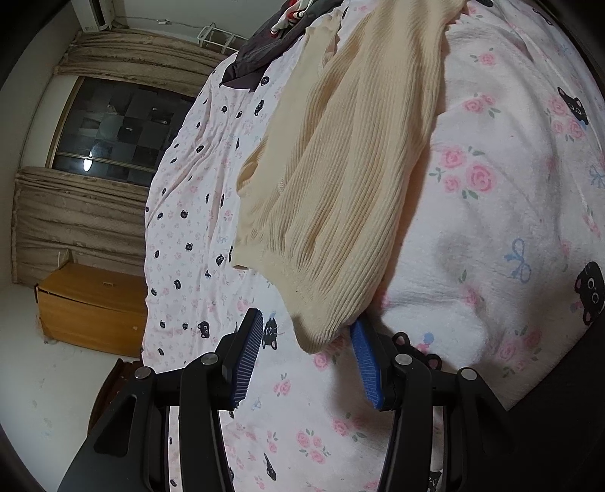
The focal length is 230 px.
farther of the surface at 467,149 and the surface at 267,435: the surface at 267,435
farther of the surface at 346,279 and the surface at 376,370: the surface at 346,279
farther of the surface at 435,345 and the surface at 303,260: the surface at 303,260
the surface at 319,85 observed depth: 14.2 centimetres
range the surface at 435,345 to the surface at 346,279: 5.0 centimetres
distance the surface at 376,370 to the surface at 319,85: 18.4 centimetres
line length the surface at 267,435 to the surface at 467,149: 23.3 centimetres
